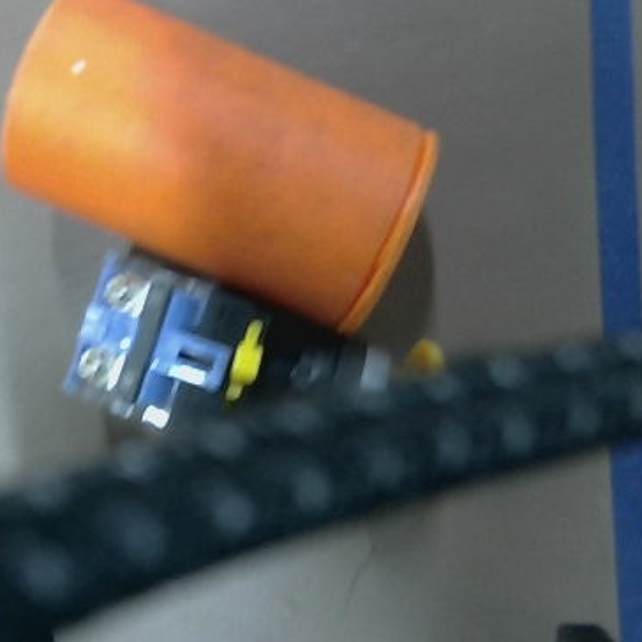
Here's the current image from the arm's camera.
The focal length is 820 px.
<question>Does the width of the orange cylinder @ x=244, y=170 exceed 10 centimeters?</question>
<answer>no</answer>
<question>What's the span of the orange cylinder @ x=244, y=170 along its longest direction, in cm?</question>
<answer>approximately 8.0 centimeters</answer>
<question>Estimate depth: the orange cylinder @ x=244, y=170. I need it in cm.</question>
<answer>approximately 15.4 centimeters</answer>
